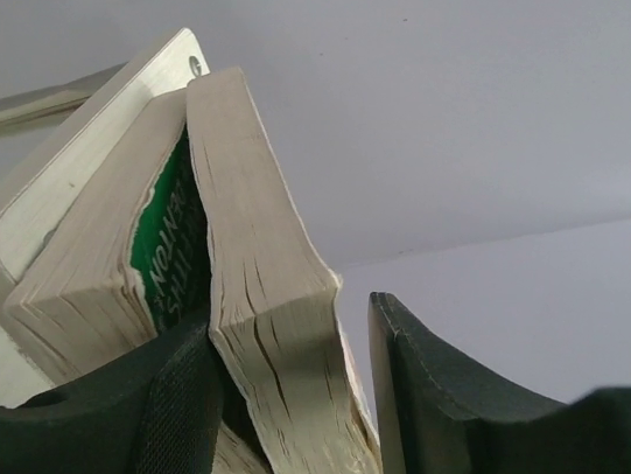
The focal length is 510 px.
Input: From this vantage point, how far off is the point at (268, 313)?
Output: 111 mm
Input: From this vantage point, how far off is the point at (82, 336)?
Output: 135 mm
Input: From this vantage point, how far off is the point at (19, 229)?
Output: 140 mm
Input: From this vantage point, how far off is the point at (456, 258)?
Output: 893 mm
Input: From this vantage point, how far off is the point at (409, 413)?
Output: 86 mm
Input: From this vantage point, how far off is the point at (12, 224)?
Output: 138 mm
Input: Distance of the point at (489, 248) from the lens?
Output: 883 mm
